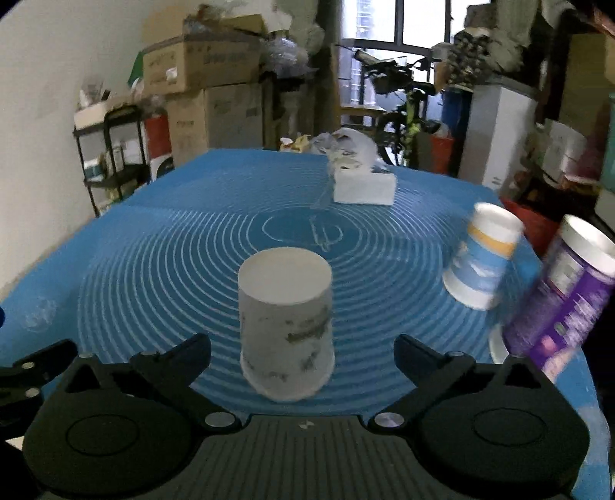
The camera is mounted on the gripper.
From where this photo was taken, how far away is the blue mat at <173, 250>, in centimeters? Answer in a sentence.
In this image, the depth of the blue mat at <173, 250> is roughly 30.7 cm.
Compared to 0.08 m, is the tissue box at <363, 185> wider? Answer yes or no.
No
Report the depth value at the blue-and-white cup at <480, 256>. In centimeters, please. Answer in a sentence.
The distance from the camera to the blue-and-white cup at <480, 256> is 22.2 cm.
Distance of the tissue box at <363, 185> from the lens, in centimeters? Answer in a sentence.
From where the picture was taken, the tissue box at <363, 185> is about 38.3 cm away.
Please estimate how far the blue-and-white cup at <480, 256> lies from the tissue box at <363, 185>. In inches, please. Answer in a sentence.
The direct distance between the blue-and-white cup at <480, 256> and the tissue box at <363, 185> works out to 8.2 in.
